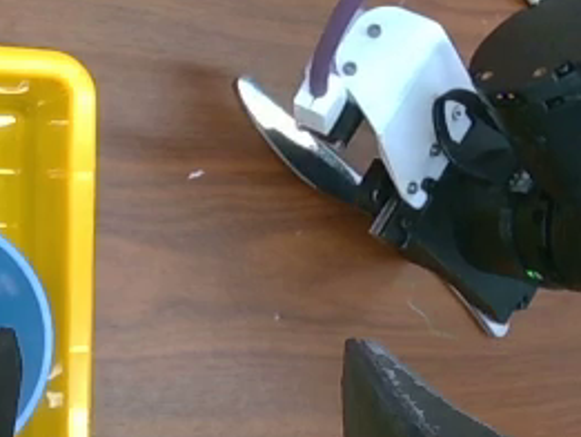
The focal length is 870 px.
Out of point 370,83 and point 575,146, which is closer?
point 575,146

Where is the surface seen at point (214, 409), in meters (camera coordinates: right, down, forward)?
(-0.040, 0.099, 0.451)

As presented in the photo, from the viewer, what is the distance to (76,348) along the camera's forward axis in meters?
0.35

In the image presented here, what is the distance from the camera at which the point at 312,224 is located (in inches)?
18.75

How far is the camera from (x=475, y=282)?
1.304 ft

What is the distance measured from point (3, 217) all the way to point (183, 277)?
0.316 feet

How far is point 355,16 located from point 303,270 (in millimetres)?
163

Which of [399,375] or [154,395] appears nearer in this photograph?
[399,375]

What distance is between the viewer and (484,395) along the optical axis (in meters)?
0.53

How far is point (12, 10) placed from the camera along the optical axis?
400 millimetres

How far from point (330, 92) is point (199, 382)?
177 mm

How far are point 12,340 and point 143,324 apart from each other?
0.29 meters

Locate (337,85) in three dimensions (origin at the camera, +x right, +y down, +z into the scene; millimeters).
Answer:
(18, -53, 351)

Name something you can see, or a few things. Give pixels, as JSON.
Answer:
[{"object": "yellow tray", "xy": [67, 337]}]

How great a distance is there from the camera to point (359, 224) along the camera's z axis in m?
0.49

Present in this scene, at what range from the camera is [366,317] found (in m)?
0.49

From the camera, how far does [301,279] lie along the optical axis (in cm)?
47.4

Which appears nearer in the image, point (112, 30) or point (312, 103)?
point (312, 103)
